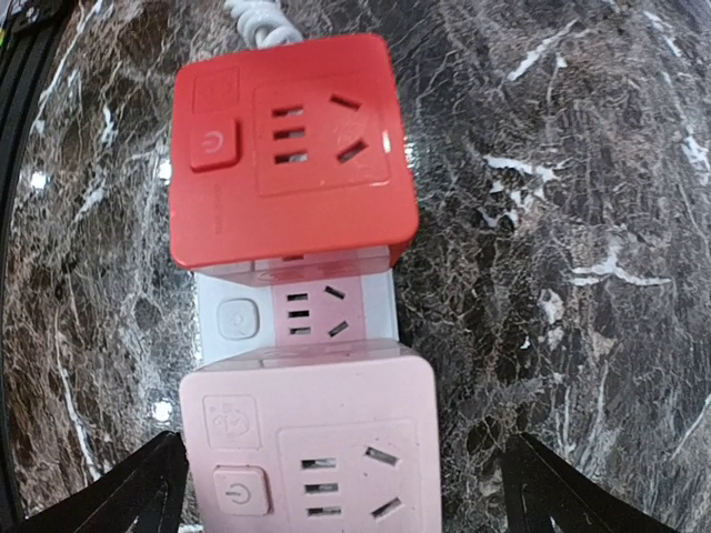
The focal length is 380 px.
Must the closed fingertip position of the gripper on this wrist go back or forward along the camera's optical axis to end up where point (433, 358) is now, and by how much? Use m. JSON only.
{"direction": "forward", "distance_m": 0.071}

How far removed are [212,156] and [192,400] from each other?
0.189ft

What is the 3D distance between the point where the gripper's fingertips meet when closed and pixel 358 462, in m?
0.020

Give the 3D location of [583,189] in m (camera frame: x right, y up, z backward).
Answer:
(0.124, 0.041, -0.169)

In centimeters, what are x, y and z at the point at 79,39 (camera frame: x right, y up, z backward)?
(-20.3, 17.5, -20.6)

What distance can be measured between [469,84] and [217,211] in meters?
0.159

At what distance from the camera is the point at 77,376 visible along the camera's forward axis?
174 millimetres

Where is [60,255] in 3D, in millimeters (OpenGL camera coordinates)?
(-169, 7, -184)

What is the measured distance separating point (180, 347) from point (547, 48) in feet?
0.866

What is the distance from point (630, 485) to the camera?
14.7 centimetres

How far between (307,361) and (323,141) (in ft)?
0.168

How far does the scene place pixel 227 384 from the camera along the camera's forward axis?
0.080 meters

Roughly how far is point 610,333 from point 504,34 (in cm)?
17.7

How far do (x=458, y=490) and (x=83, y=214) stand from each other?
250 mm

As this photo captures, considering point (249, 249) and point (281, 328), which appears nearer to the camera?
point (249, 249)

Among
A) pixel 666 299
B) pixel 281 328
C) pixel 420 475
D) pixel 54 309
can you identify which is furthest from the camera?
pixel 54 309

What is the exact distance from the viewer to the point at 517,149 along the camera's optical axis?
17.4 cm

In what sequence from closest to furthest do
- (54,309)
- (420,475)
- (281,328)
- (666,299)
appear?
(420,475) → (281,328) → (666,299) → (54,309)

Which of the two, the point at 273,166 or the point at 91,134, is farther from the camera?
the point at 91,134

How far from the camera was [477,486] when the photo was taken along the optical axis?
0.510 feet

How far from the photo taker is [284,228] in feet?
0.276

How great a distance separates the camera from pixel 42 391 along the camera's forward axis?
0.175 m

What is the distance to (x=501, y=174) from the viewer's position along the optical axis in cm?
17.2

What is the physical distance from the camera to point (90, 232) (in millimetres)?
184

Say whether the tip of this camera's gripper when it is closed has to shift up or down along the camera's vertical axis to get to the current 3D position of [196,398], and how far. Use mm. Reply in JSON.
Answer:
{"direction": "up", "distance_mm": 22}

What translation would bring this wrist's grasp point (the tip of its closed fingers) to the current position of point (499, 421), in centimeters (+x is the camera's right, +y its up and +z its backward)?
(7.2, -2.0, -6.5)

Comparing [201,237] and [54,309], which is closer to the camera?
[201,237]
